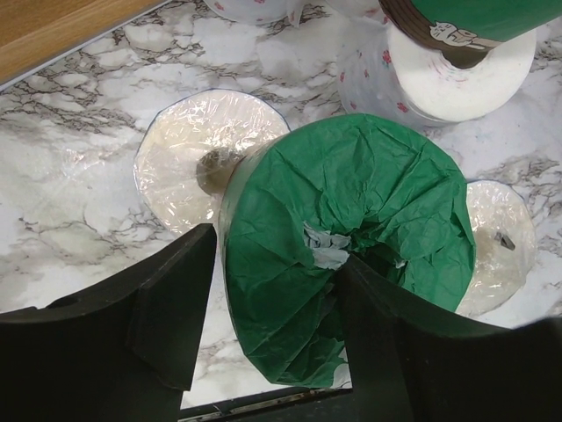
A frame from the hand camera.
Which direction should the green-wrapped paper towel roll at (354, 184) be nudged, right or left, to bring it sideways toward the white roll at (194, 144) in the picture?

Left

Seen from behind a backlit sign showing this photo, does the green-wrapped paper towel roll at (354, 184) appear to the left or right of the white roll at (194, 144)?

Left

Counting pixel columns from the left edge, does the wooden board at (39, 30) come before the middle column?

Yes

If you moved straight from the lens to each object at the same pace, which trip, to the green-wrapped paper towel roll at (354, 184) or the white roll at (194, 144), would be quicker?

The green-wrapped paper towel roll

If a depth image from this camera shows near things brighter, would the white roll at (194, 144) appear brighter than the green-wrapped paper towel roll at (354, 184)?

No

